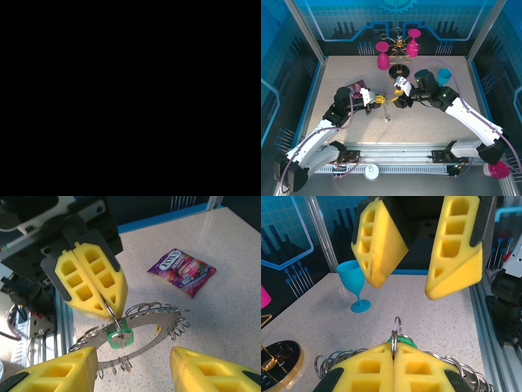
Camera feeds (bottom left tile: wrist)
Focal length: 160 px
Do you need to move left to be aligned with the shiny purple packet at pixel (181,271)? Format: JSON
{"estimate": false}

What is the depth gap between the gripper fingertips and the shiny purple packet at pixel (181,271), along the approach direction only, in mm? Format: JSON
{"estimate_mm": 389}

